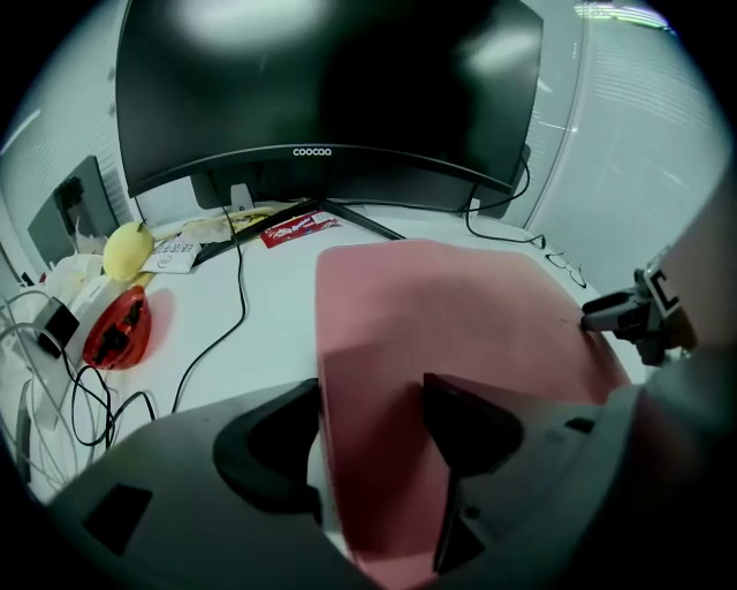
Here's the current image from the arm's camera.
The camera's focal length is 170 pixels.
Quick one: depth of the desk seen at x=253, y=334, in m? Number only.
0.120

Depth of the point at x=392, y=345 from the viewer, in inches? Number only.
4.6

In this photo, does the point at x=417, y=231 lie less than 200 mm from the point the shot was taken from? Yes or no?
no

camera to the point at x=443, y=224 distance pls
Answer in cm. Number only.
33.7

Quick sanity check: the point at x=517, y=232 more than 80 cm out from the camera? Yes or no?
no

